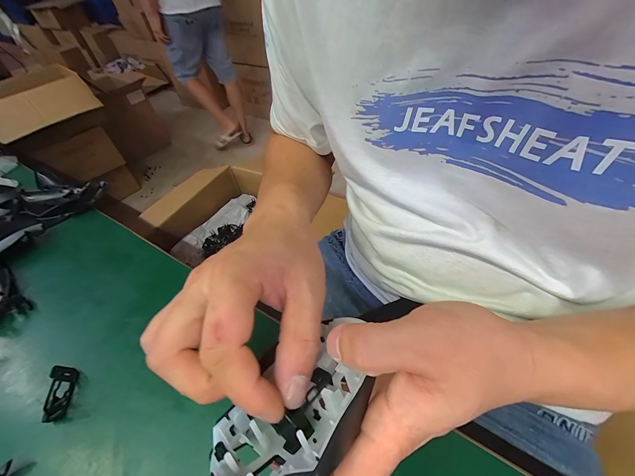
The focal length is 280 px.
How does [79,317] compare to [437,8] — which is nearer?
[437,8]

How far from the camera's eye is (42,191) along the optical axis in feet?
1.394

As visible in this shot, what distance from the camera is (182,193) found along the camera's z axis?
3.409 ft

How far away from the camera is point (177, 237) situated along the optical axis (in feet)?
2.901

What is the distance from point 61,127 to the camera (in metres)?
1.102

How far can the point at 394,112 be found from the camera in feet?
0.777

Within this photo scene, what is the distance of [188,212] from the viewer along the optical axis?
0.914 meters

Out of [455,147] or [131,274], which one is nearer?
[455,147]

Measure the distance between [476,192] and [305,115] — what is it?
19.8 centimetres

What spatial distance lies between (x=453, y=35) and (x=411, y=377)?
21.3cm

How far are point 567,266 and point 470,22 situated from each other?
19.1 centimetres

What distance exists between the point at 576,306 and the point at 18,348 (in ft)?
1.685

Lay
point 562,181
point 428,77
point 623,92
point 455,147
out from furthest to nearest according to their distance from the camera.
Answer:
point 455,147 → point 428,77 → point 562,181 → point 623,92

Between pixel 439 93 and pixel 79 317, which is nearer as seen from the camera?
pixel 439 93

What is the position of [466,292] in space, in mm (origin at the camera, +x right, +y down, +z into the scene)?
(141, 52, 263)

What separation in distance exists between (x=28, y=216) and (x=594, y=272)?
64.8 centimetres

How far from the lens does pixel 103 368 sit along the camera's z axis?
0.261 m

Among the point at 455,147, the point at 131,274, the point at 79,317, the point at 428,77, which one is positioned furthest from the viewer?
the point at 131,274

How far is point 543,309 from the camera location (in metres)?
0.236

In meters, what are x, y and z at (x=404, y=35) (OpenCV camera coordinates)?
(0.063, -0.146, 0.201)

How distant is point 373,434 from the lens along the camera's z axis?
0.135 meters

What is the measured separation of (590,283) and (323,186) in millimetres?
274

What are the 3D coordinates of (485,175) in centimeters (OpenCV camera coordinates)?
(13.4, -5.0, 22.1)
